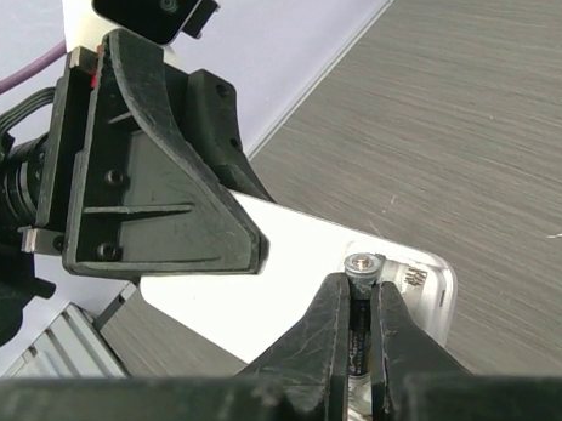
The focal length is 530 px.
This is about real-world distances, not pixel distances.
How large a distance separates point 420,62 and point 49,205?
568 mm

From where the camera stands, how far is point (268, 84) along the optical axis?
825 mm

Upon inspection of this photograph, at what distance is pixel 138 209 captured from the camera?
0.210 metres

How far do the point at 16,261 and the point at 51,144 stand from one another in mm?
106

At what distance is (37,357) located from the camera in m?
0.742

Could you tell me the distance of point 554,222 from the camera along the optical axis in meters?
0.454

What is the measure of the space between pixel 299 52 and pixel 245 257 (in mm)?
711

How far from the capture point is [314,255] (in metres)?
0.167

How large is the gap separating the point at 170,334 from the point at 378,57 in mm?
459

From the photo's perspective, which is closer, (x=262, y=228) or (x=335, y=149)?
(x=262, y=228)

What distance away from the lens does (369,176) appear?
2.019 feet

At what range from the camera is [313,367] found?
3.29 inches

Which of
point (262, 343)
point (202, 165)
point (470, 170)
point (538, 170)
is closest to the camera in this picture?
point (262, 343)

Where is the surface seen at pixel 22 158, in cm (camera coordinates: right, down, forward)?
(-12.2, -2.5, 27.8)

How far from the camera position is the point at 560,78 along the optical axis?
0.547 m

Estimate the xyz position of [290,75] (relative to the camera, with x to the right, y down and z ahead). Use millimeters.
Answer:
(19, -211, 843)

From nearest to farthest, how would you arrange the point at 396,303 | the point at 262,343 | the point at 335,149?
1. the point at 396,303
2. the point at 262,343
3. the point at 335,149

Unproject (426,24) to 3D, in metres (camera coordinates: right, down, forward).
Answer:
(0.206, -0.262, 0.725)

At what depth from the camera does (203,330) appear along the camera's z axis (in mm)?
196

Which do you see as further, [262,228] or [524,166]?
[524,166]

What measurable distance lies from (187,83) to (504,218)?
34.8 cm

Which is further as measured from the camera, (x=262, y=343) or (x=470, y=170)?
(x=470, y=170)

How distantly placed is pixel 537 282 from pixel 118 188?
0.363 meters
